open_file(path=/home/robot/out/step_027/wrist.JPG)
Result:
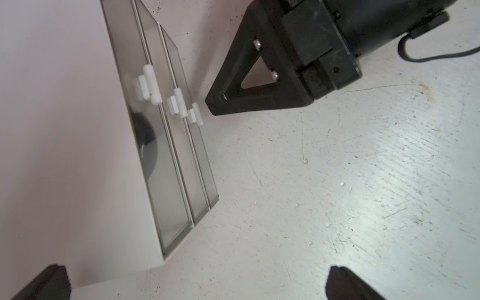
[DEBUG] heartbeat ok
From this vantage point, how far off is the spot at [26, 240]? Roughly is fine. 4 inches
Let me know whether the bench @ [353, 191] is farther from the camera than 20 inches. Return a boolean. false
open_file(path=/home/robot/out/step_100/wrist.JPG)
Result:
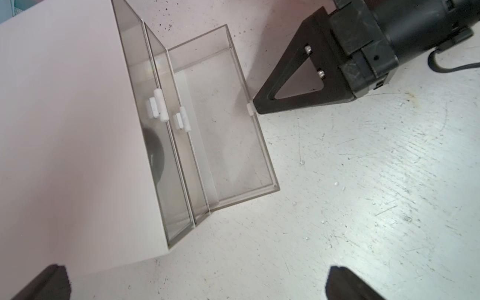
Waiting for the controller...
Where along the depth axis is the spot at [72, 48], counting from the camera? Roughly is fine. 5 inches
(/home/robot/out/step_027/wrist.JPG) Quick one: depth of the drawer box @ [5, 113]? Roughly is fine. 4 inches
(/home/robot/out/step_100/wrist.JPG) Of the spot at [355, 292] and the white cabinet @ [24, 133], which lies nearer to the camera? the spot at [355, 292]
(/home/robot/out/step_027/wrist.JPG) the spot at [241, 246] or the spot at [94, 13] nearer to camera the spot at [94, 13]
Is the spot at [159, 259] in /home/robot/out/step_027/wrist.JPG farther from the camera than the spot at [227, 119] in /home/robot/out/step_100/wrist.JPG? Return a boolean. false
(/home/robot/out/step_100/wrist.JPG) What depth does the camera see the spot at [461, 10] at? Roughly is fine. 7 inches
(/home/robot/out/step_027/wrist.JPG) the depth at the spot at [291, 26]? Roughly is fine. 6 inches
